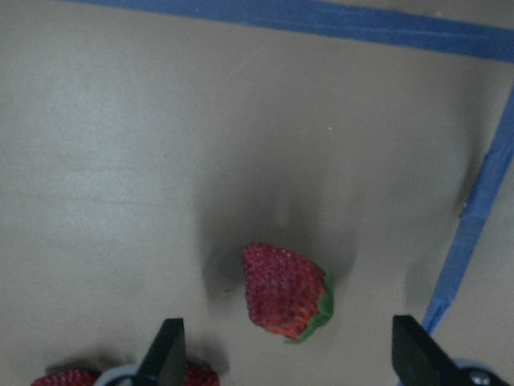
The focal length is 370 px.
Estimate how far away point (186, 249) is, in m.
0.153
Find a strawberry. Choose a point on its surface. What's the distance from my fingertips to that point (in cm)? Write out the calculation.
Where the fingertips would meet: pixel (286, 328), depth ≈ 16.0 cm
Strawberry: pixel (290, 293), depth ≈ 12.9 cm
Ahead = object depth - fingertip depth = 12.9 - 16.0 = -3.1 cm
Right of the fingertips ≈ -0.1 cm
Down from the fingertips ≈ -2.3 cm
Total distance = √(ahead² + right² + down²) = √((-3.1)² + (-0.1)² + (-2.3)²) = 3.9 cm
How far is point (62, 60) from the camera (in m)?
0.125
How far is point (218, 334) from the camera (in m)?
0.169
